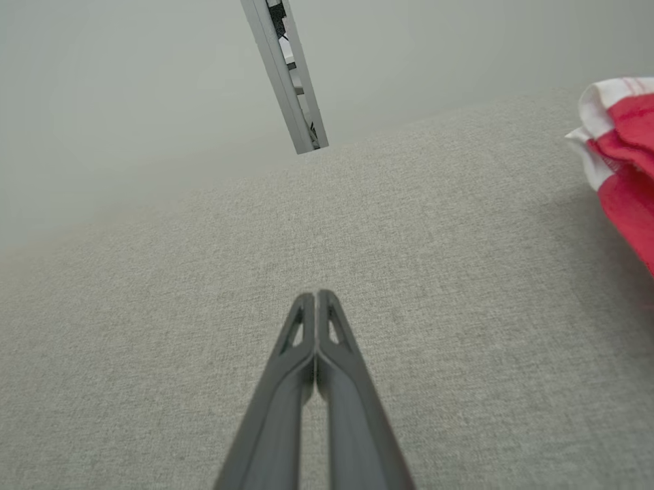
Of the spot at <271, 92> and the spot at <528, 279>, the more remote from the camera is the spot at <271, 92>.
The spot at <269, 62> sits 59.5 cm from the camera.
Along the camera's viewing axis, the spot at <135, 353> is 19.3 cm out.
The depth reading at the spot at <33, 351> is 22.4 cm.
